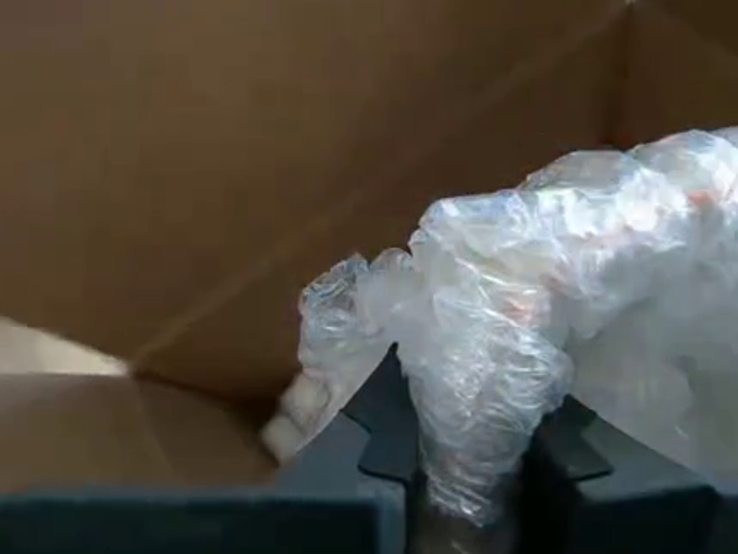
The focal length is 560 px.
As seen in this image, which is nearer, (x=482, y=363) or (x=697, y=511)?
(x=697, y=511)

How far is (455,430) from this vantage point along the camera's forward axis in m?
0.075

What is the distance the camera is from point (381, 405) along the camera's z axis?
77 millimetres

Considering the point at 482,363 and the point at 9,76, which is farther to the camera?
the point at 9,76

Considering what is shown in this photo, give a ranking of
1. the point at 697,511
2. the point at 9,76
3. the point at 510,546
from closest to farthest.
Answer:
the point at 697,511 < the point at 510,546 < the point at 9,76

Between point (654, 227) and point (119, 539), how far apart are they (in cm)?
9.4

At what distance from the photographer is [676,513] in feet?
0.133

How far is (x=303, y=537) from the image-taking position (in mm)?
36

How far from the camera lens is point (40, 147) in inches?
5.71

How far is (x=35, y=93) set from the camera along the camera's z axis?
0.134 metres

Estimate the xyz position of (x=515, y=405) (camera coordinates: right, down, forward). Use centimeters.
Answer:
(2.0, 1.7, 7.4)

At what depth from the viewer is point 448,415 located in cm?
7.6

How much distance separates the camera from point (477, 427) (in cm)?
7.5

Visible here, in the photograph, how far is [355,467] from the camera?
6.1 centimetres

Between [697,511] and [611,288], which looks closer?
[697,511]

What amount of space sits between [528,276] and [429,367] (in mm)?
23

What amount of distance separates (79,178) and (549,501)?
14.5cm

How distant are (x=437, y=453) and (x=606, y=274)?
4.3cm

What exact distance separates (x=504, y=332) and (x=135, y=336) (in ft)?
0.562

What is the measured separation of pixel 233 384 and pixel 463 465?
8.23 inches

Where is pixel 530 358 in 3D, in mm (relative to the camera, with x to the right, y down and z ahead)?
(24, 12, 79)

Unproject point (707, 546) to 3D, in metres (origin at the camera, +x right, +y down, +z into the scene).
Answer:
(0.024, 0.019, 0.037)

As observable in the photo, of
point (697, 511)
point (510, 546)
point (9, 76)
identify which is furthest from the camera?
point (9, 76)
